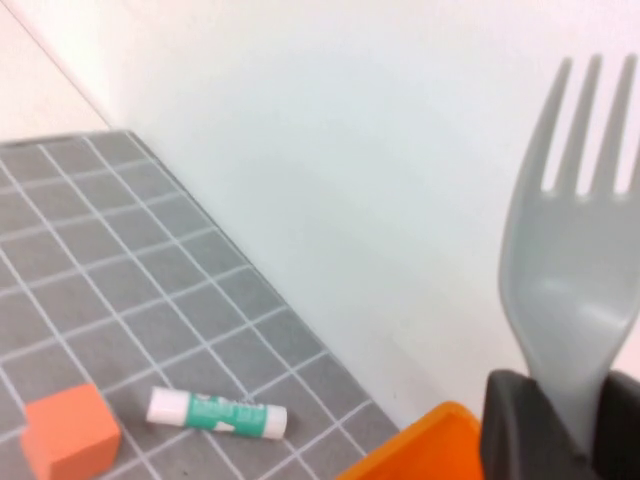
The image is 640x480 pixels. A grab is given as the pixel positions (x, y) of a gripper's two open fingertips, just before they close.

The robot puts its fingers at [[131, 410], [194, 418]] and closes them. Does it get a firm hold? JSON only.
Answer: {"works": false, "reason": "finger_hits_object"}

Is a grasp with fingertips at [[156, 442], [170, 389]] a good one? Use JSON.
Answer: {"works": true}

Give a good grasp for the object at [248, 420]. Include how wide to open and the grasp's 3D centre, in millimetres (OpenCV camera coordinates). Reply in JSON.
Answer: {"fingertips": [[215, 385], [221, 463]], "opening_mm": 57, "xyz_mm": [-62, 107, 386]}

